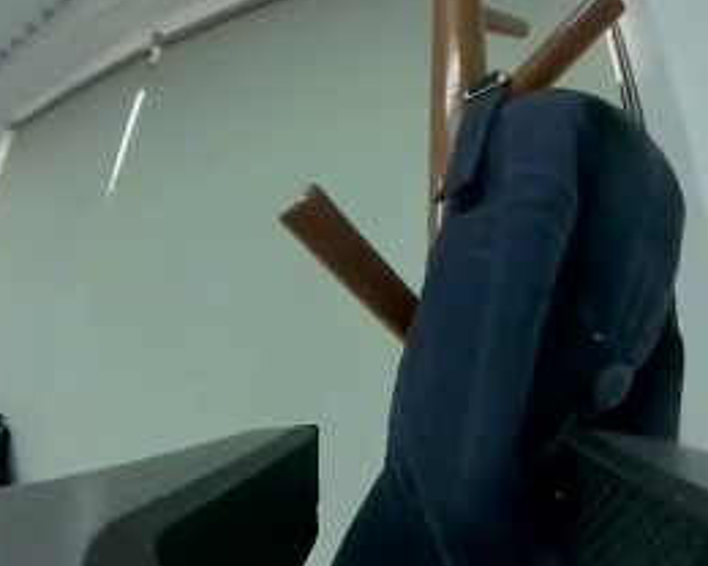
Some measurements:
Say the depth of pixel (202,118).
116.9 cm.
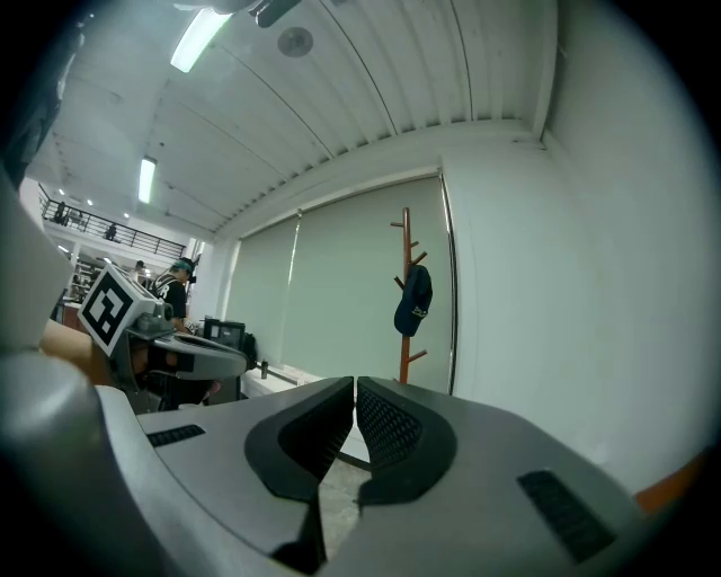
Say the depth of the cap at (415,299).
61.7 cm.
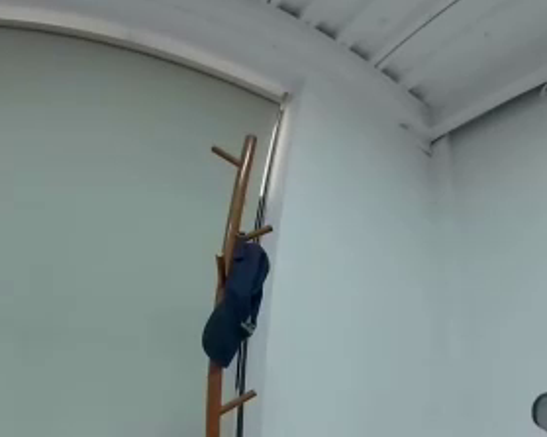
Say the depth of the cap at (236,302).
58.2 cm.
